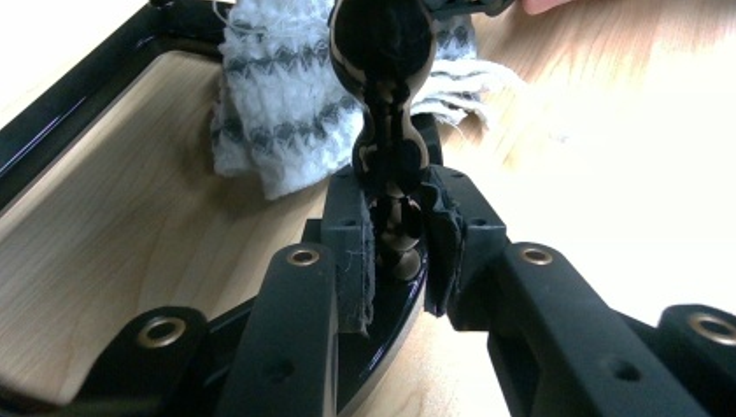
Out of the glossy black post at <389, 111> and the cloth at <277, 111>, closest to the camera is the glossy black post.
Of the point at <644, 53> and the point at <27, 305>, nearest the camera position is the point at <27, 305>.
In camera coordinates, the point at <246, 142> has a depth of 15.5 centimeters.
The depth of the point at <233, 339> is 6.8 centimeters.
Looking through the camera, the point at <223, 156> is about 15.9 centimeters away.
Between the point at <72, 100> and the point at <246, 225>, the lens is nearest to the point at <246, 225>.
The distance from the glossy black post at <389, 111> to the cloth at <277, 111> is 8.5 centimeters.
